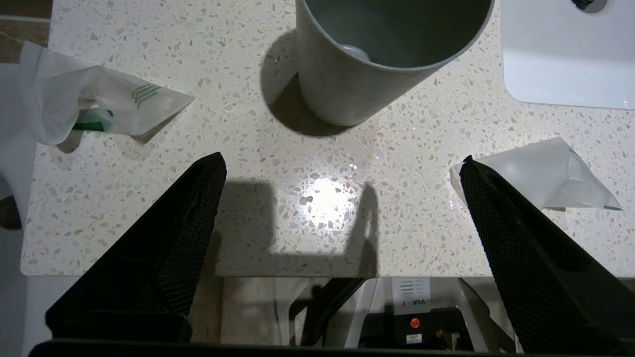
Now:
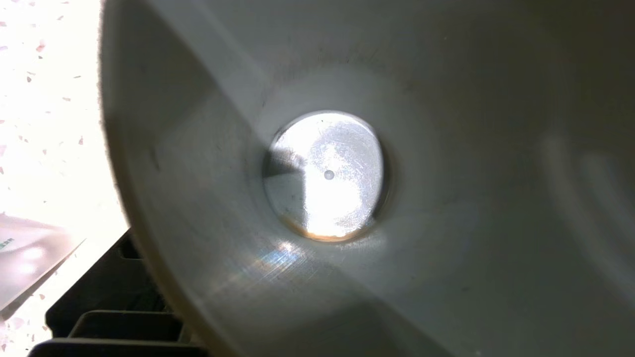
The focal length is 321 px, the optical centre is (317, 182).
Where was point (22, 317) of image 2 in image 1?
[154, 142]
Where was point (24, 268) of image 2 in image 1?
[165, 105]
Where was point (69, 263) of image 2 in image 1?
[181, 114]
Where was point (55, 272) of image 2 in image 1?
[174, 118]
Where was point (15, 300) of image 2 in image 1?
[150, 133]
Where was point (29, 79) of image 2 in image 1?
[161, 4]
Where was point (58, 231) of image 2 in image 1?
[178, 93]
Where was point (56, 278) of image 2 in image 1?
[174, 123]
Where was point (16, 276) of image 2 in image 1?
[161, 109]
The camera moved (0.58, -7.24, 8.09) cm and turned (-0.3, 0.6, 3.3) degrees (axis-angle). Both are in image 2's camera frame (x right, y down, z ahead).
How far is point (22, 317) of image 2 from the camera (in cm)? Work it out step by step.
Same point in image 1: (154, 142)
Lens distortion: small
Corrected for the turn = (154, 142) rotated by (0.3, -0.6, -3.3) degrees = (148, 150)
Parallax in y = 150 − 317 = -167 px
Pixels from centre = 150 − 182 = -32 px
Depth = (focal length × move down − pixels from centre × move ahead) / parallax = (321 × (-7.24) − (-32) × 8.09) / (-167) = (-2324.04 − (-258.88)) / (-167) = -2065.16 / (-167) = 12.4 cm
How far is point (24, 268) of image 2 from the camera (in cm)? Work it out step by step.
Same point in image 1: (165, 105)
Lens distortion: small
Corrected for the turn = (165, 105) rotated by (0.3, -0.6, -3.3) degrees = (156, 112)
Parallax in y = 112 − 268 = -156 px
Pixels from centre = 112 − 182 = -70 px
Depth = (focal length × move down − pixels from centre × move ahead) / parallax = (321 × (-7.24) − (-70) × 8.09) / (-156) = (-2324.04 − (-566.3)) / (-156) = -1757.74 / (-156) = 11.3 cm
